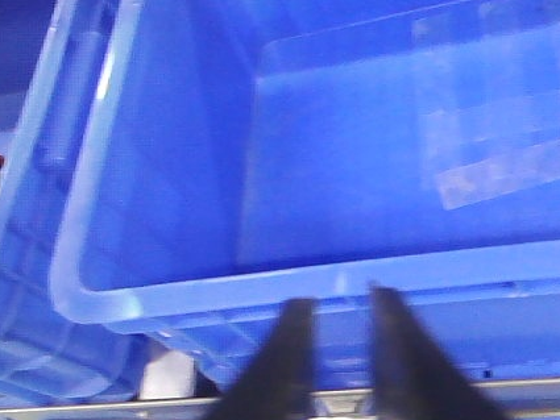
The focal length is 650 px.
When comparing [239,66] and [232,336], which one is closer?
[232,336]

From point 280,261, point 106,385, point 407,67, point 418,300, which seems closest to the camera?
point 418,300

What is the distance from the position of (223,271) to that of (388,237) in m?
0.12

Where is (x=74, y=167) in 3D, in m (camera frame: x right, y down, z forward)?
(-0.124, -0.026, 0.403)

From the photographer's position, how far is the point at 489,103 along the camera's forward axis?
47.4cm

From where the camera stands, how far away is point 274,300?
0.895 feet

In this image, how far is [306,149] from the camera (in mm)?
514

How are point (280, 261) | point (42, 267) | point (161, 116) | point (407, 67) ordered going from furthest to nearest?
point (407, 67), point (280, 261), point (161, 116), point (42, 267)

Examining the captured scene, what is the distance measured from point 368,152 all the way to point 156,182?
0.18 metres

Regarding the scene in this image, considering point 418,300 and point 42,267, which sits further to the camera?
point 42,267

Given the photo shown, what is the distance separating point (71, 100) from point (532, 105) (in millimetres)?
317

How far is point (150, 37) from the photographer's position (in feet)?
1.35

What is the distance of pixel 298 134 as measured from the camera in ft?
1.72

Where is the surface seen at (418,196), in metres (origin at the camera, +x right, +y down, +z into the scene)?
(0.100, -0.009, 0.462)

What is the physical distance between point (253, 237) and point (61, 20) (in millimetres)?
199

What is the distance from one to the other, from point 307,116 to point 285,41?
86 millimetres

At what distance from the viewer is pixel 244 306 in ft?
0.91

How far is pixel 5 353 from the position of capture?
373 millimetres

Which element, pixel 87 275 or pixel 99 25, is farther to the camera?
pixel 99 25

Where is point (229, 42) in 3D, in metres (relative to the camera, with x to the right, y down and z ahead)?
(-0.041, -0.136, 0.523)

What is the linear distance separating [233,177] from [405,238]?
0.14m

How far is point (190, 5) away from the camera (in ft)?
1.53

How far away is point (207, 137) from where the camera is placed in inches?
18.20
